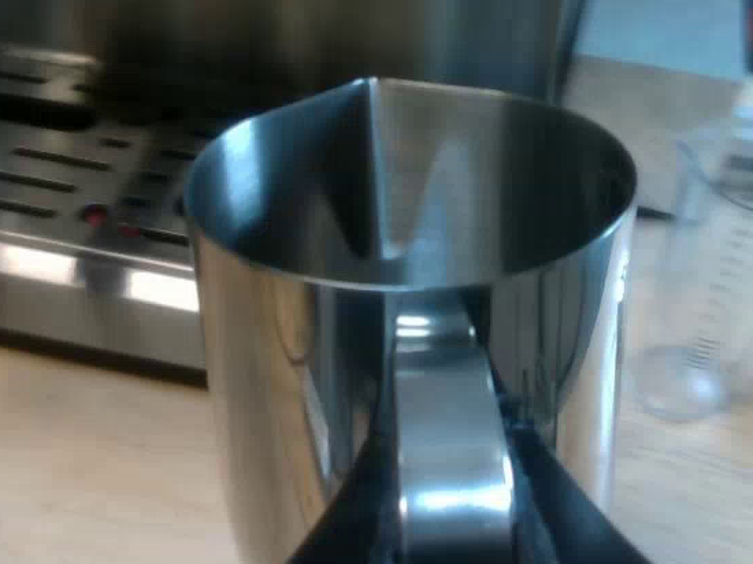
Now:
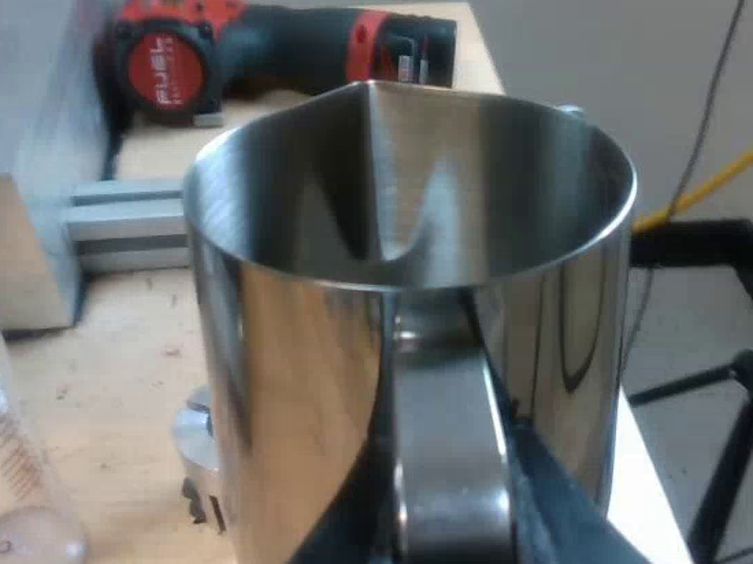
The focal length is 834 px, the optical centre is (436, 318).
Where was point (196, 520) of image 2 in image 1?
out of view
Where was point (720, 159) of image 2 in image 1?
out of view
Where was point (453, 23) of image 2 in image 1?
out of view
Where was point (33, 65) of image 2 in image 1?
out of view
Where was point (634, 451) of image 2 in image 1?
out of view
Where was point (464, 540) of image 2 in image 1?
moved
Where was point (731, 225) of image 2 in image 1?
out of view
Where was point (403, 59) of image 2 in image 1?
out of view
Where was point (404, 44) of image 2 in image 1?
out of view
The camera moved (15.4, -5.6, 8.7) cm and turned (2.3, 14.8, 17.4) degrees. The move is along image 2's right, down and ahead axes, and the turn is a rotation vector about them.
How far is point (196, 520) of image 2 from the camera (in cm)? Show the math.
In image 1: out of view, so can't triangulate
Depth by eye ≈ 28.9 cm
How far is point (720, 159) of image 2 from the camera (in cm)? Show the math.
In image 1: out of view, so can't triangulate
Depth by eye ≈ 125.6 cm
